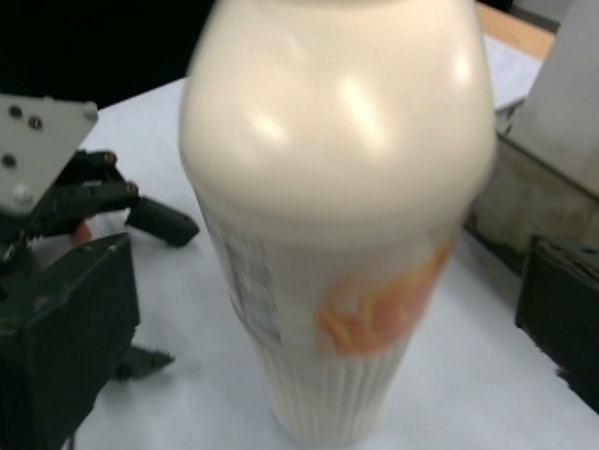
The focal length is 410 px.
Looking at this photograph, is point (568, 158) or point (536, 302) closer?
point (536, 302)

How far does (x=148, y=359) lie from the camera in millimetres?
192

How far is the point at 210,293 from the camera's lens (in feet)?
0.79

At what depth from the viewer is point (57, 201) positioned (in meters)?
0.20

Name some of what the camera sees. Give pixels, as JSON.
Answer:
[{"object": "bottle", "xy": [337, 216]}]

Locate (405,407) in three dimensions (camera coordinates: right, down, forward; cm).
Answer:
(5.1, 8.8, 19.7)

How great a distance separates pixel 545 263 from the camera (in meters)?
0.08

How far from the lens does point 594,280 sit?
7.1cm

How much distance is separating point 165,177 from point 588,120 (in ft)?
0.84

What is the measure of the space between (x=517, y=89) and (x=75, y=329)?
37.9 centimetres

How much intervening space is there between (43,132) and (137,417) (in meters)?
0.14

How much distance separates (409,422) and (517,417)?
0.166 feet

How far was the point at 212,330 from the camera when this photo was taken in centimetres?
22.6

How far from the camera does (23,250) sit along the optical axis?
0.18m

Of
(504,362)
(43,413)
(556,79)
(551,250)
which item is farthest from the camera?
(504,362)

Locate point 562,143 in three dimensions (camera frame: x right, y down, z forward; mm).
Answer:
(119, -37, 185)

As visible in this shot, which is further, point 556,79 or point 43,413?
point 556,79

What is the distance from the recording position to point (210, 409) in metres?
0.20
